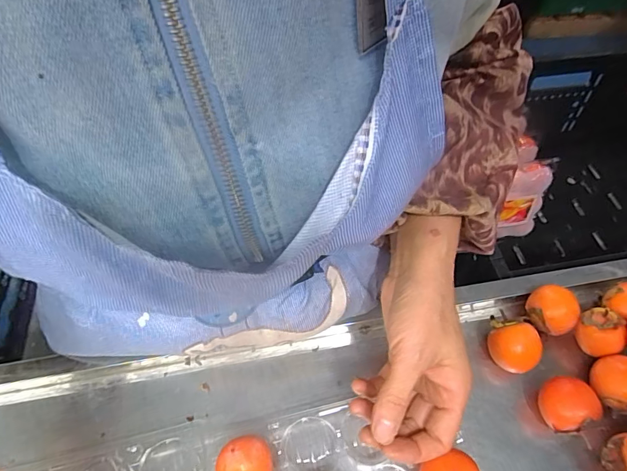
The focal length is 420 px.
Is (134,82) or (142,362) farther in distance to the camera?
(142,362)

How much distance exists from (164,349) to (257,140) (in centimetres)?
22.5

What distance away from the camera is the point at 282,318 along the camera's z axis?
0.318 meters

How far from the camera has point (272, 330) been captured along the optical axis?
0.319 m

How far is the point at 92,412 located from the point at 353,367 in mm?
226

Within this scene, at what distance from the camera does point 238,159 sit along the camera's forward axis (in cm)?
17.8

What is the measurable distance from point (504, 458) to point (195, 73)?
1.165 feet

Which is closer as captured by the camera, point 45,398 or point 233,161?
point 233,161

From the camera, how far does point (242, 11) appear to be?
0.488 ft

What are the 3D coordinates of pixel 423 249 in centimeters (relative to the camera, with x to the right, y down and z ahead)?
(7.2, 1.0, 27.0)

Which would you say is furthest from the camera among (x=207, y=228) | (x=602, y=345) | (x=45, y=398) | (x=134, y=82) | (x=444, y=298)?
(x=45, y=398)

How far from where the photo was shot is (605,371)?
331 mm

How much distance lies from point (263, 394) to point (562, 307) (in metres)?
0.273

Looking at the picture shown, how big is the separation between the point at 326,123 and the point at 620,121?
3.290 feet

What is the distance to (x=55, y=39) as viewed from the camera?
0.148 m

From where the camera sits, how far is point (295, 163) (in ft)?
0.610

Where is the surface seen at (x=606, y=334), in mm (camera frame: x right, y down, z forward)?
(250, 84, 338)

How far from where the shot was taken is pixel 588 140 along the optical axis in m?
0.812

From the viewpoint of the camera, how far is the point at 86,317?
332 millimetres

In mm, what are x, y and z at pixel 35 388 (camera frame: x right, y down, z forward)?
(-238, 133, 389)

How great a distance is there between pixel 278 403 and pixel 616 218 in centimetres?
71.8

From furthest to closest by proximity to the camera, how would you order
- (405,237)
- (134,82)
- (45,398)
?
(45,398) → (405,237) → (134,82)
